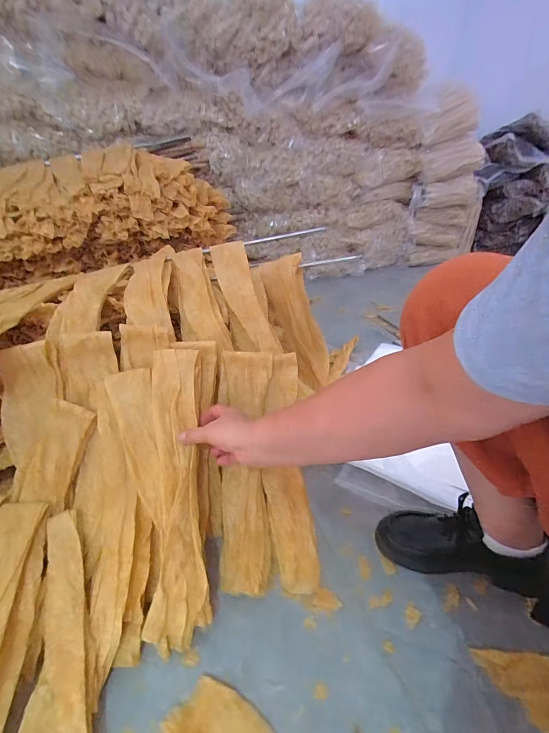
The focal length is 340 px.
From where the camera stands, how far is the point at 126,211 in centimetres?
86.4

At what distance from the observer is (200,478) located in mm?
579

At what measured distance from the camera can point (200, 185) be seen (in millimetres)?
979

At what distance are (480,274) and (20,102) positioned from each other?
1.365 metres

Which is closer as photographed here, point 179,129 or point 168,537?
point 168,537

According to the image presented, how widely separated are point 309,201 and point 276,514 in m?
1.326

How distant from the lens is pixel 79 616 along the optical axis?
426 mm

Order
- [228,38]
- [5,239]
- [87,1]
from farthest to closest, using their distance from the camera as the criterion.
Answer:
[228,38]
[87,1]
[5,239]

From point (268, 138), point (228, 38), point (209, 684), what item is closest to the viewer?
point (209, 684)

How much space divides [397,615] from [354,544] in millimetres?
112

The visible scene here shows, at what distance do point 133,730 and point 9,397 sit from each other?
1.489ft

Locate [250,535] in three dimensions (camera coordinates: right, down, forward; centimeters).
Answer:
(-3.7, 25.9, 51.8)

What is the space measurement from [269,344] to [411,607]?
17.91 inches

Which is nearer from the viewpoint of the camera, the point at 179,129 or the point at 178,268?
the point at 178,268

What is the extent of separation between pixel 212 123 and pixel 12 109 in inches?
24.19

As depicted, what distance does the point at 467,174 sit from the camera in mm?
1758

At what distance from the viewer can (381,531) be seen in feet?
1.838

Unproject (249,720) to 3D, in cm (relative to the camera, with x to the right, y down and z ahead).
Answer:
(-2.9, 41.0, 39.1)

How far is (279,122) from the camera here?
1.307 metres

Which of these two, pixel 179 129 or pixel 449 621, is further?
pixel 179 129

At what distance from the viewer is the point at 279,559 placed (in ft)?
1.700

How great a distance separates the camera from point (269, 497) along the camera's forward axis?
53.7 centimetres

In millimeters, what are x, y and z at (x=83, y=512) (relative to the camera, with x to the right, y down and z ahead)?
(-281, 215, 498)
